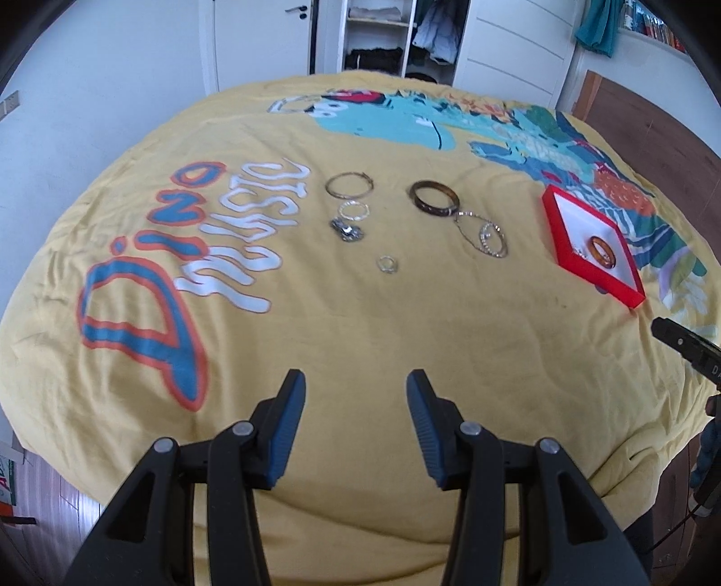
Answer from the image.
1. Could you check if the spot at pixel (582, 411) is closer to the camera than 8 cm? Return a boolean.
False
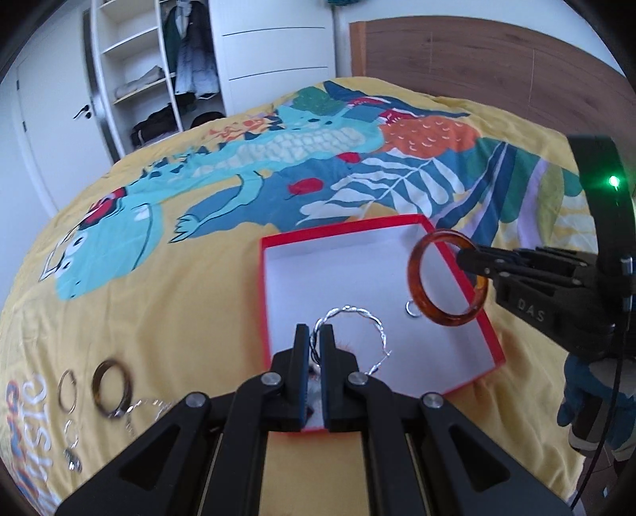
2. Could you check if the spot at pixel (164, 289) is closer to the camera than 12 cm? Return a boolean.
False
